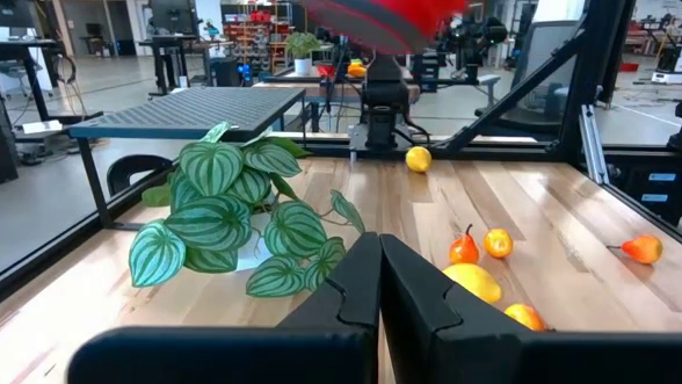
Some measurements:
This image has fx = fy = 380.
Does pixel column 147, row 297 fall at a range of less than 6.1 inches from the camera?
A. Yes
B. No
B
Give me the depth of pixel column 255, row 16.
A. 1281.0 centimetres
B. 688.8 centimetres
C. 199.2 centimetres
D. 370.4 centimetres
D
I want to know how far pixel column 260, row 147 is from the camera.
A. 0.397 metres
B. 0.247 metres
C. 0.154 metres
A
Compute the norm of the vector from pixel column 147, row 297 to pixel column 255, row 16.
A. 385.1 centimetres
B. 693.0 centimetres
A
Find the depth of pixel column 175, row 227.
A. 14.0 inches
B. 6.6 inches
A
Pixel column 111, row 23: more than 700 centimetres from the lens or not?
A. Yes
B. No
B
